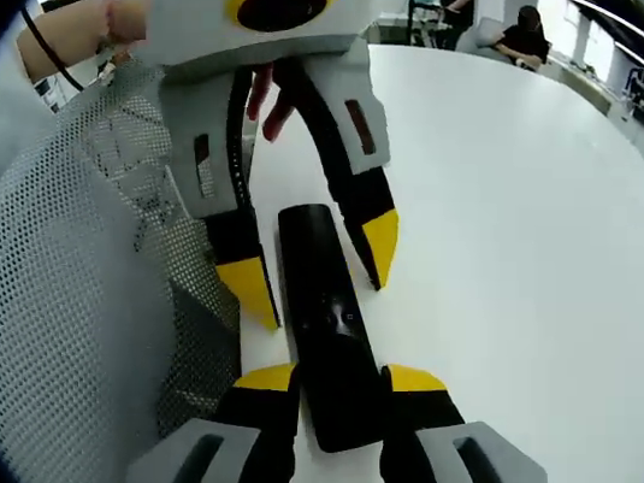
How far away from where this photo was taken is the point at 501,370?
10.6 cm

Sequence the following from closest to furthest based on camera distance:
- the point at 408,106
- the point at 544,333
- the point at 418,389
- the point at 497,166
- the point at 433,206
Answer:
the point at 418,389 < the point at 544,333 < the point at 433,206 < the point at 497,166 < the point at 408,106

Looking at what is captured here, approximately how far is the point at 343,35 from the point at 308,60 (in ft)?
0.06

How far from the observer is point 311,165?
21.9 centimetres

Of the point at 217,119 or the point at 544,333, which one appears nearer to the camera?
the point at 217,119

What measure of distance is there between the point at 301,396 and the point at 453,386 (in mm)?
81

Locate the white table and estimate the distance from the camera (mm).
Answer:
(529,235), 154 mm

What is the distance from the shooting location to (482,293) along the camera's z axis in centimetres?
13.6

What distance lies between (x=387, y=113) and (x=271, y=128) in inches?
6.82

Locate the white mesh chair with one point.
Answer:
(58, 295)

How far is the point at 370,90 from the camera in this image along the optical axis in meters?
0.10

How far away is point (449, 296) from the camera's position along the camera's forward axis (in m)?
0.14

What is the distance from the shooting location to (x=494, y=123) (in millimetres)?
253

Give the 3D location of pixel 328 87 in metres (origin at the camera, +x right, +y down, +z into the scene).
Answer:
(0.002, -0.066, 0.094)

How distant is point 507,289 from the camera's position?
13.4cm

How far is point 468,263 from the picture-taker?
0.490ft

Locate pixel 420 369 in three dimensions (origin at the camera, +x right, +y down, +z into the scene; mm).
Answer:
(53, 70, 118)

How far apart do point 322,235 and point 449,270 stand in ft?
0.28

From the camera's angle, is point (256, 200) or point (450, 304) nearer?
point (450, 304)
